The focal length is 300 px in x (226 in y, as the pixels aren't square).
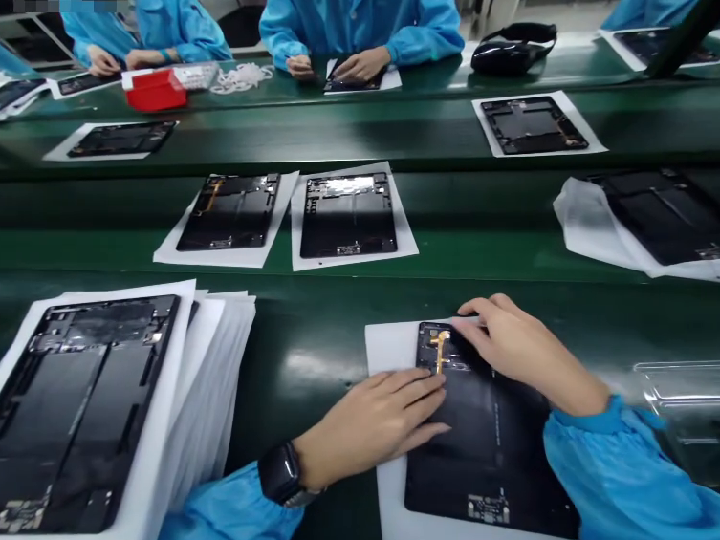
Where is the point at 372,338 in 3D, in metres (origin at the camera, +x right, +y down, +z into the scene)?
(0.017, 0.116, 0.381)

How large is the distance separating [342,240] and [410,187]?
184 millimetres

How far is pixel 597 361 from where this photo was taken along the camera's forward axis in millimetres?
344

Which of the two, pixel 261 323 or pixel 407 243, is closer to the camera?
pixel 261 323

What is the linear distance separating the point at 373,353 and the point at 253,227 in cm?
34.7

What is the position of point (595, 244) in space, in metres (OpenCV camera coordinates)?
(0.331, -0.048, 0.402)

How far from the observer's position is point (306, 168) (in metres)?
0.584

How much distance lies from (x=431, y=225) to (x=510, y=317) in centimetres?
24.1

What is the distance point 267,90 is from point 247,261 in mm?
720

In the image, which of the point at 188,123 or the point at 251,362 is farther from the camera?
the point at 188,123

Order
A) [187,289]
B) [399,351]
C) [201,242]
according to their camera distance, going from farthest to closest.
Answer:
[201,242]
[399,351]
[187,289]

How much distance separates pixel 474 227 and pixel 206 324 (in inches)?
15.89

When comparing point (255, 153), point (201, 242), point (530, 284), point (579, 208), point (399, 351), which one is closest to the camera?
point (399, 351)

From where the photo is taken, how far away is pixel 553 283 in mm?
401

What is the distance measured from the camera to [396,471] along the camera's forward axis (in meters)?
0.305

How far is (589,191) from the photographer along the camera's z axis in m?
0.451

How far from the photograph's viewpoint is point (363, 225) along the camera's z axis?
0.492 meters

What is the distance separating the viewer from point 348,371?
14.48 inches

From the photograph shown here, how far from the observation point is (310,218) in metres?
0.521

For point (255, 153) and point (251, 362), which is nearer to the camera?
point (251, 362)

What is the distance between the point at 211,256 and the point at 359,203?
0.907 feet

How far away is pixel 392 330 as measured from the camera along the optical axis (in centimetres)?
38.1

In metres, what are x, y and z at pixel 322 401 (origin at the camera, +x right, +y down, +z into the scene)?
(-0.043, 0.202, 0.351)
